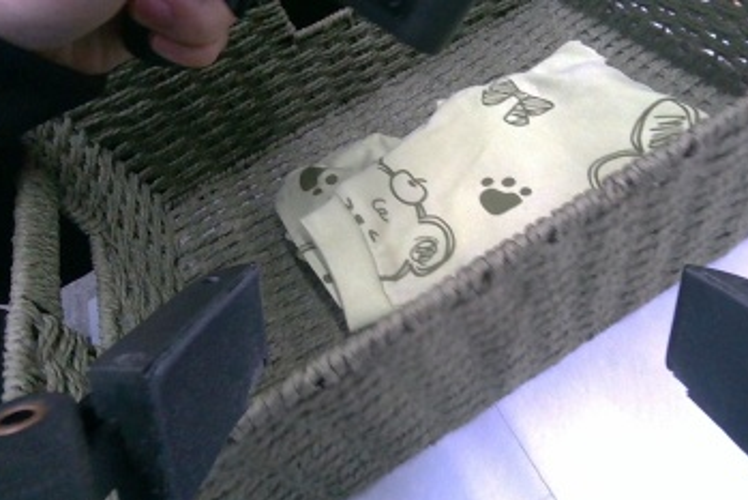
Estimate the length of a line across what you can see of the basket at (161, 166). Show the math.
Real size ~ 30.2 cm
Edge pixels: (16, 256), (716, 256)
Size in the image = 716 - 16 = 700 px
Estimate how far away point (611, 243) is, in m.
0.16
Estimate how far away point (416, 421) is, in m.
0.19
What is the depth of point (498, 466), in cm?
20.7
